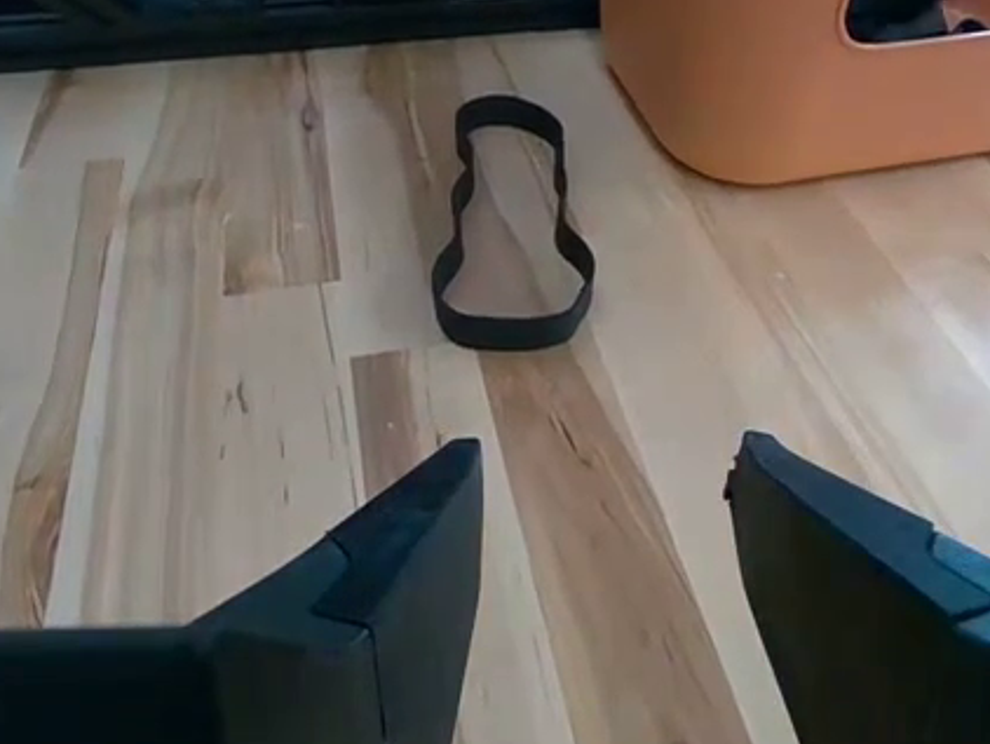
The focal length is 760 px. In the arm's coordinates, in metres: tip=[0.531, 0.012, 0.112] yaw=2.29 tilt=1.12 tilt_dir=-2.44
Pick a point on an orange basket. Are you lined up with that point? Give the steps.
Orange basket: pixel (772, 102)
Spot straight below the gripper: (570, 725)
Gap right in the picture ≈ 0.082 m
Gap up in the picture ≈ 0.214 m
Picture right, in the arm's axes = (cos(yaw), sin(yaw)) = (cos(2.29), sin(2.29)) = (-0.659, 0.752)
Picture up, in the arm's axes = (-sin(yaw), cos(yaw)) = (-0.752, -0.659)
Move = gap right * picture right + gap up * picture up = 0.082 * (-0.659, 0.752) + 0.214 * (-0.752, -0.659) = (-0.215, -0.079) m
Target = tip + move = (0.531, 0.012) + (-0.215, -0.079) = (0.316, -0.067) m
Distance to move = sqrt((-0.215)^2 + (-0.079)^2) = 0.229 m
Lined up (within 0.02 m)? 0.229 >= 0.02, so no
